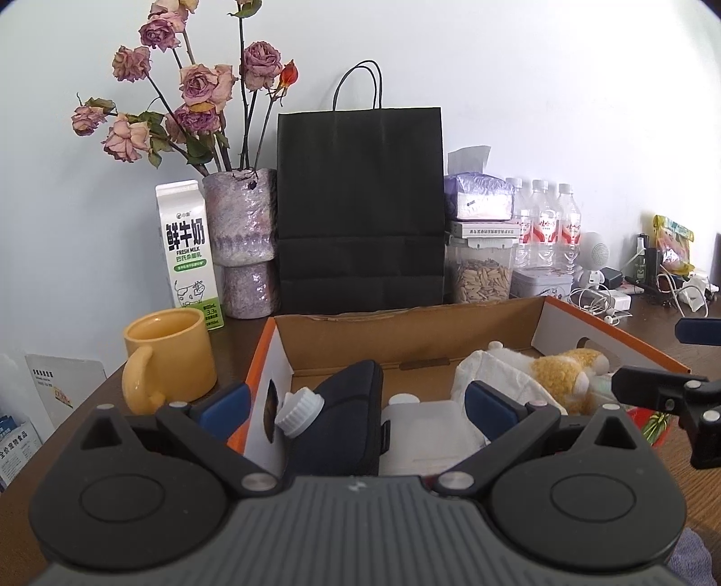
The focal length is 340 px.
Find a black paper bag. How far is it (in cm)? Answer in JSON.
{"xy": [360, 208], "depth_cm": 49.5}
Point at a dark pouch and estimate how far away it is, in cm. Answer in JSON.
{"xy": [347, 405], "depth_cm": 22.7}
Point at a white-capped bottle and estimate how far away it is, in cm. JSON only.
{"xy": [299, 413], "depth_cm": 22.9}
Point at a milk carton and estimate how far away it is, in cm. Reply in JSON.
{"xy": [187, 248], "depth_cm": 44.6}
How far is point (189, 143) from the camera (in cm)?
43.8
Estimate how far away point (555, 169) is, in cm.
57.4
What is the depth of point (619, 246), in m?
0.623
